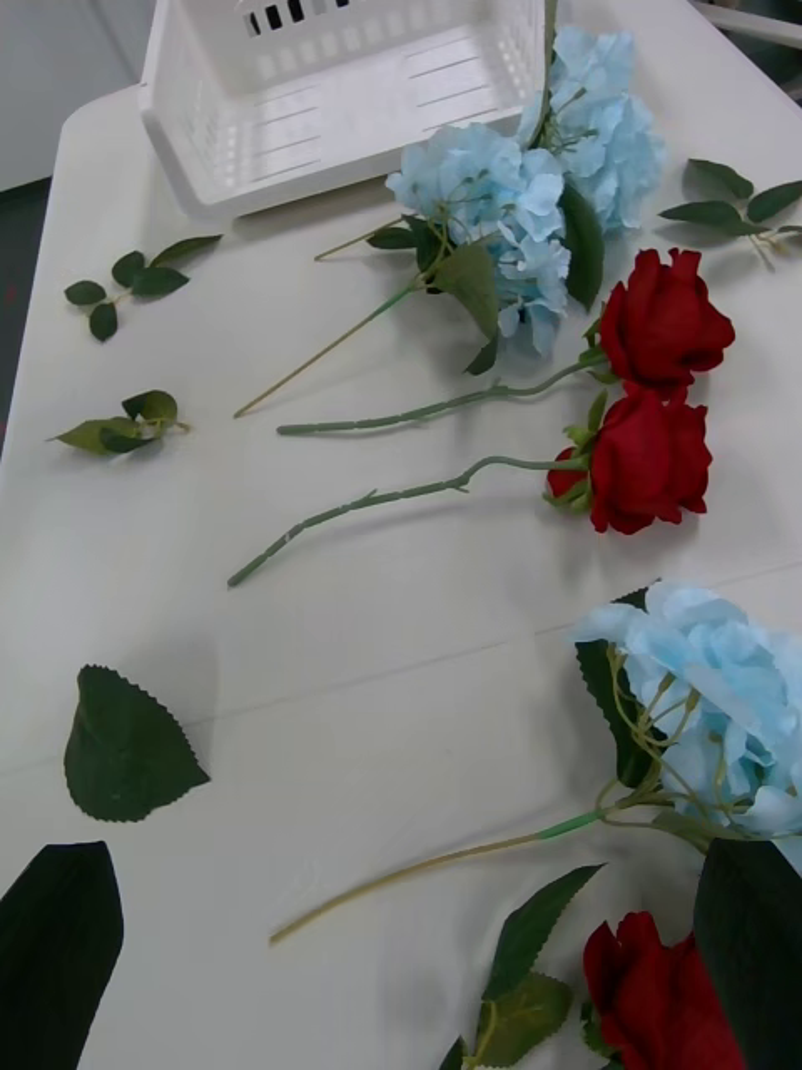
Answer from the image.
When you look at this photo, can you tell me which of the two, the green stem at (463,480) or the broad green leaf at (117,753), is positioned farther away from the camera that took it?
Answer:
That would be the green stem.
What's the as-the-crow-flies distance from the broad green leaf at (117,753) to the red flower at (660,328)?
Answer:
Best guess: 15.7 inches.
Could you tell me whether the red flower at (660,328) would fit into a gap 1 inch wide? (yes/no)
Answer:
no
